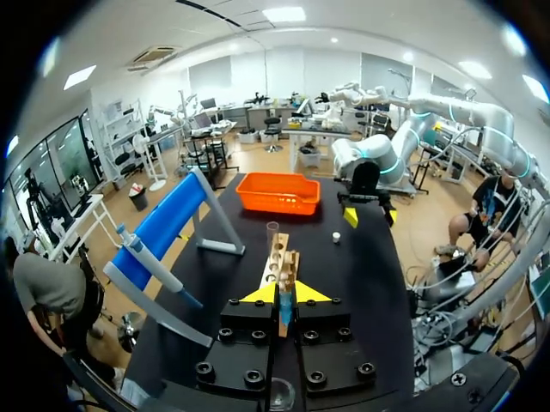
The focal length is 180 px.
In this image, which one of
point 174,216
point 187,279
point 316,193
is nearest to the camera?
point 174,216

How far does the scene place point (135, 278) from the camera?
197 millimetres

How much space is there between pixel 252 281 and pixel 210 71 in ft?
20.635

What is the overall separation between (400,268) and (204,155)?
2.729 meters

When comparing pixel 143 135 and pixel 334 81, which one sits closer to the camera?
pixel 143 135

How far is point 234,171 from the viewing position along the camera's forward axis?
265.0cm

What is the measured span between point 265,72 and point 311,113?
325.8cm

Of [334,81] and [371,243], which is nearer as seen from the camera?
[371,243]

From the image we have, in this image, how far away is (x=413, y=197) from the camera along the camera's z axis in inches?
81.56

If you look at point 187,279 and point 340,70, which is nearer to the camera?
point 187,279

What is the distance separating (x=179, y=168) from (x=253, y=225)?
2.763 meters

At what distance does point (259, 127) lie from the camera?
383.3 centimetres

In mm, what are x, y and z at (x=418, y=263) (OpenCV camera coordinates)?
(1211, 444, 1287)

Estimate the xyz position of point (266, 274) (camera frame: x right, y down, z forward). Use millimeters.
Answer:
(-37, 127, 375)

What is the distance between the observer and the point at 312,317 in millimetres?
72

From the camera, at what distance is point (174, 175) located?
8.939 feet

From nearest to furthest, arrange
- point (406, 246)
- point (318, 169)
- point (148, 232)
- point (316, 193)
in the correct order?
point (148, 232), point (316, 193), point (406, 246), point (318, 169)

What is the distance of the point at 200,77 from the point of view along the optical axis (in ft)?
13.746

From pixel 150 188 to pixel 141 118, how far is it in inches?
96.68

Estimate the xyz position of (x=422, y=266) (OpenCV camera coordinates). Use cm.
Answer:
(125.0, 46.7, 125.9)

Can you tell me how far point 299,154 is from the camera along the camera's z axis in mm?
2549

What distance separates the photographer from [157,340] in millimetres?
291

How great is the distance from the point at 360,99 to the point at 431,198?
1.840 m
